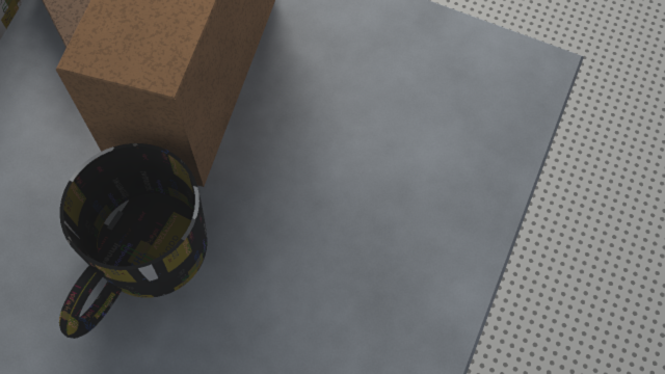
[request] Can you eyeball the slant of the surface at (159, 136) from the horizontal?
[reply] around 90°
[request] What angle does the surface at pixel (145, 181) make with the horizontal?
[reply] around 86°
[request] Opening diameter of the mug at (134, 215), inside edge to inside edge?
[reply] around 7.2 centimetres
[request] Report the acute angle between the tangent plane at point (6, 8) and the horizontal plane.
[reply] around 90°
